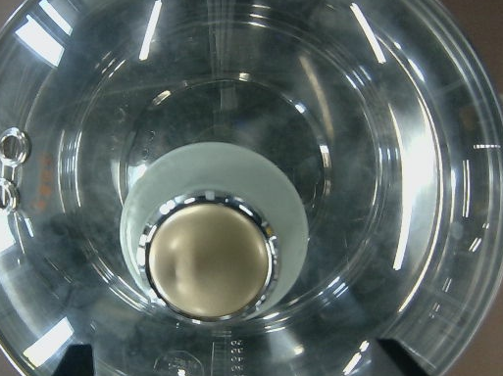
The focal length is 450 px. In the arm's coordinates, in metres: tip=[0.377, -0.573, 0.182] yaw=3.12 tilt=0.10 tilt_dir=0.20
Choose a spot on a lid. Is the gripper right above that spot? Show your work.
Lid: pixel (311, 62)
Spot straight below the gripper: (234, 234)
Error right in the picture ≈ 0.045 m
Error up in the picture ≈ 0.117 m
Picture right, in the arm's axes = (cos(yaw), sin(yaw)) = (cos(3.12), sin(3.12)) = (-1.000, 0.022)
Picture up, in the arm's axes = (-sin(yaw), cos(yaw)) = (-0.022, -1.000)
Move = error right * picture right + error up * picture up = 0.045 * (-1.000, 0.022) + 0.117 * (-0.022, -1.000) = (-0.048, -0.116) m
Target = tip + move = (0.377, -0.573) + (-0.048, -0.116) = (0.329, -0.689) m
Length of the move = sqrt((-0.048)^2 + (-0.116)^2) = 0.126 m
Lined up (within 0.02 m)? 0.126 >= 0.02, so no
